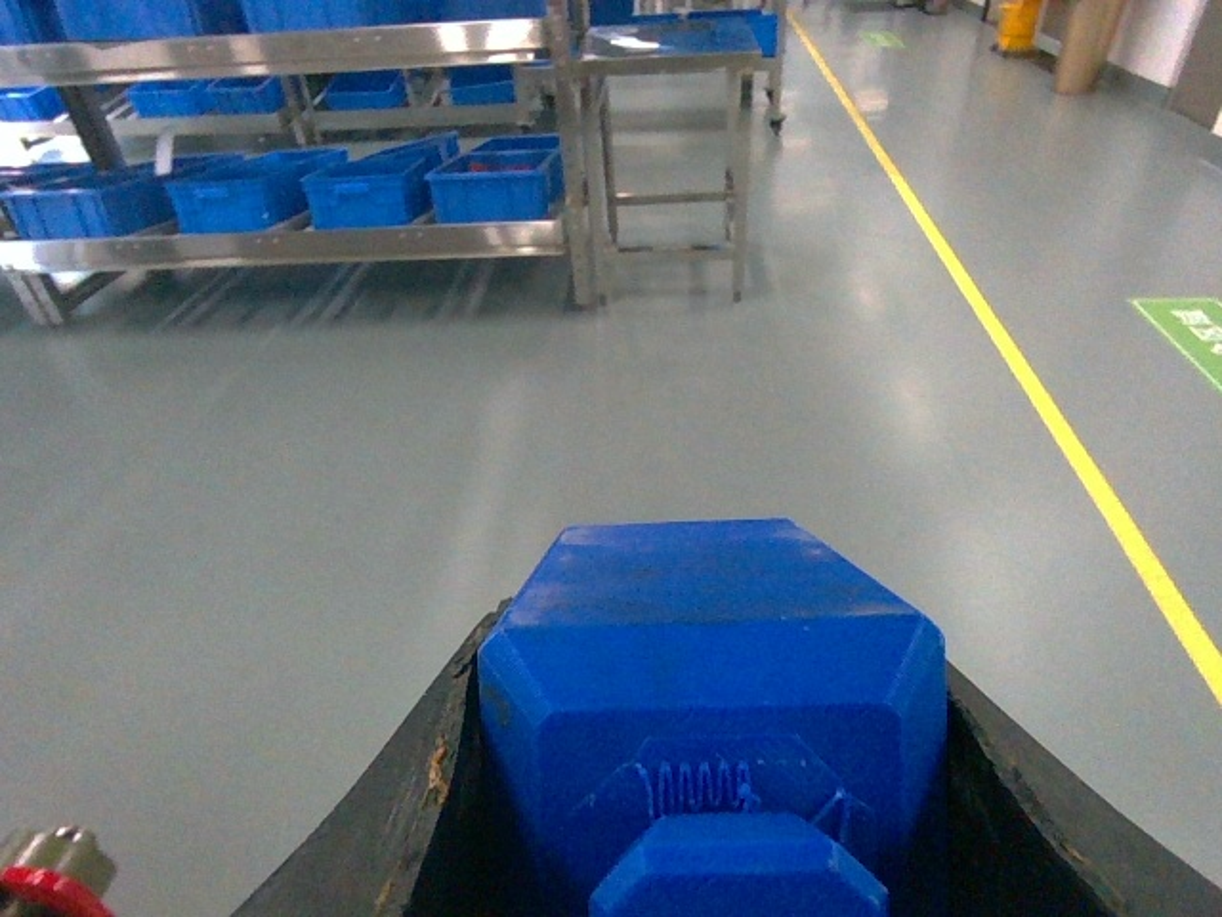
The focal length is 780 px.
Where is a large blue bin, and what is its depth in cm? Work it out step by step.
Position in the image: (684, 669)
Opposite edges: (482, 718), (946, 718)
Size in the image = 946 - 482 = 464 px
Real size ~ 4.4 cm
Depth = focal length * real size / size in the image = 780 * 4.4 / 464 = 7.4 cm
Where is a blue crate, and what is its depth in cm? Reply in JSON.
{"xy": [478, 186], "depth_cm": 225.6}
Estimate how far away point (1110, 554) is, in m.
1.59
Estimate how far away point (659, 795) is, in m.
0.07
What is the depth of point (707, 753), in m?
0.07
